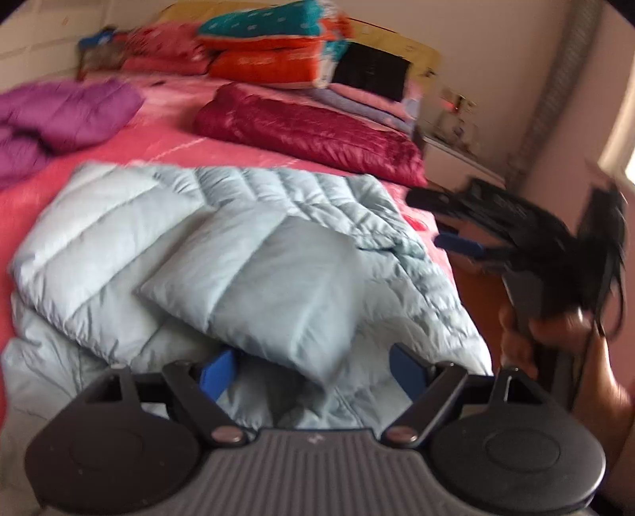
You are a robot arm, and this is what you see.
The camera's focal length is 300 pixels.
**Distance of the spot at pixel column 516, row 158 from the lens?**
~133.2 cm

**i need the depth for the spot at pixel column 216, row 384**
~11.3 cm

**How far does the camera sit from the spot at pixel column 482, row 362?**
~24.6 cm

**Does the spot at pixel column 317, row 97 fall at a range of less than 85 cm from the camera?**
no

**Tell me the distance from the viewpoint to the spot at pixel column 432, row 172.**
~138.6 cm

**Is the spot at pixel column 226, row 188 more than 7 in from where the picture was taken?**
yes

